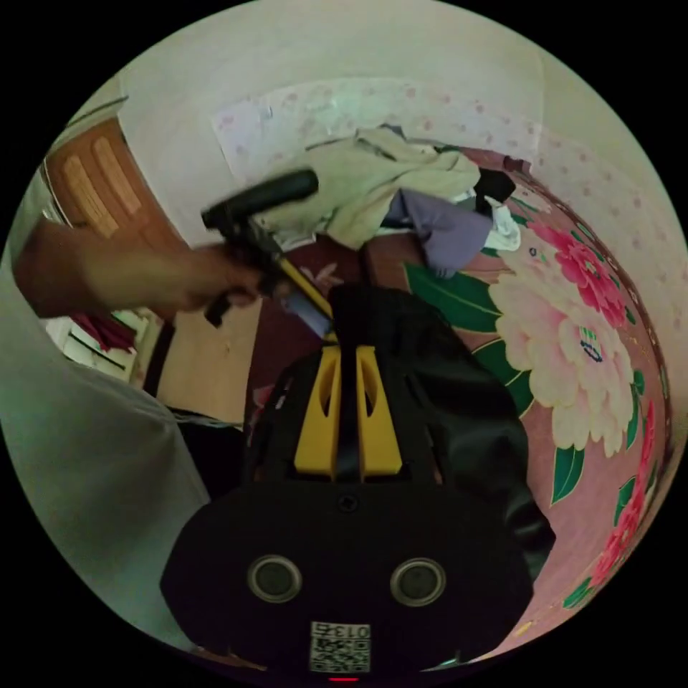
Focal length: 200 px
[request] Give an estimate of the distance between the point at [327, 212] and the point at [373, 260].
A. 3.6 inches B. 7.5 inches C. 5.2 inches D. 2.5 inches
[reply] B
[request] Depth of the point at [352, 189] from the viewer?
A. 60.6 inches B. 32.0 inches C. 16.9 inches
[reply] C
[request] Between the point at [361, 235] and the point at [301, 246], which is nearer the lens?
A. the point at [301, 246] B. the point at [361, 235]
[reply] B
